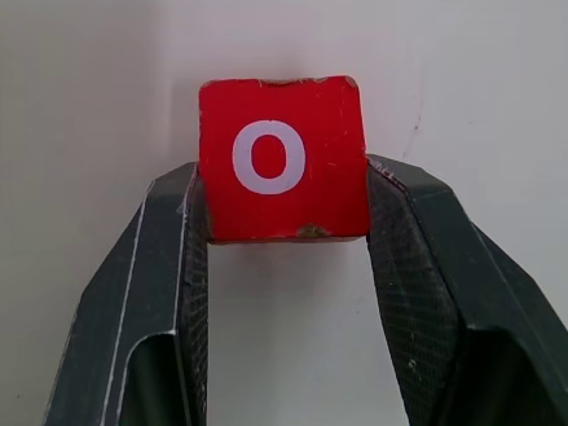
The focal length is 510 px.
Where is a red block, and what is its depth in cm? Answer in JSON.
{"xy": [281, 159], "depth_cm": 9.6}
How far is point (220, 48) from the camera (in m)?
0.113
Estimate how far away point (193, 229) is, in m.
0.077
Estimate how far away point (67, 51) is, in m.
0.111
